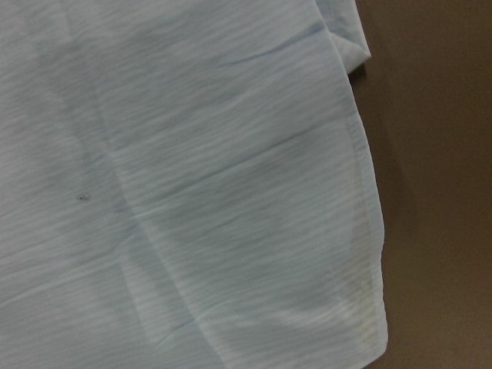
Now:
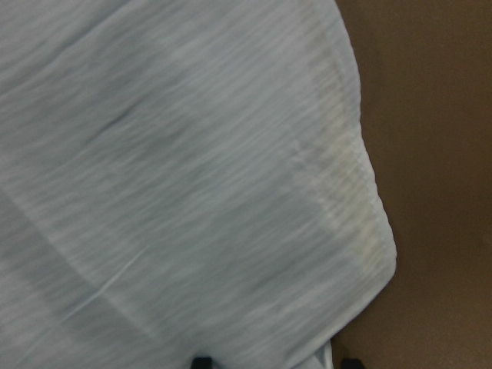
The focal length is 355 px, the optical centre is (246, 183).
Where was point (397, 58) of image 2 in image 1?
[413, 217]
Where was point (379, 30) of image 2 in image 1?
[404, 196]
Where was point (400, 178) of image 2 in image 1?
[399, 296]
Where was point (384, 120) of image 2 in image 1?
[395, 256]
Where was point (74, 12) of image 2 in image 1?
[211, 160]
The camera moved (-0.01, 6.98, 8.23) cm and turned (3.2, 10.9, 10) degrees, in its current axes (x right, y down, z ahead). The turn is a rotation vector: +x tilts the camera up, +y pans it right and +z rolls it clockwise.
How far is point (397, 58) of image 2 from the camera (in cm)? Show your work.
In image 1: (413, 217)
Lens distortion: small
Corrected for the turn = (413, 217) rotated by (-3.2, -10.9, -10) degrees = (342, 212)
Shift in y = 212 − 58 = 154 px
Pixels from centre = 212 − 183 = 29 px
Depth = (focal length × move down − pixels from centre × move ahead) ÷ shift = (355 × 6.98 − 29 × 8.23) ÷ 154 = (2477.9 − 238.67) ÷ 154 = 2239.23 ÷ 154 = 14.5 cm
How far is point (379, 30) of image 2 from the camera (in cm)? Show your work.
In image 1: (404, 196)
Lens distortion: small
Corrected for the turn = (404, 196) rotated by (-3.2, -10.9, -10) degrees = (331, 194)
Shift in y = 194 − 30 = 164 px
Pixels from centre = 194 − 183 = 11 px
Depth = (focal length × move down − pixels from centre × move ahead) ÷ shift = (355 × 6.98 − 11 × 8.23) ÷ 164 = (2477.9 − 90.53) ÷ 164 = 2387.37 ÷ 164 = 14.6 cm
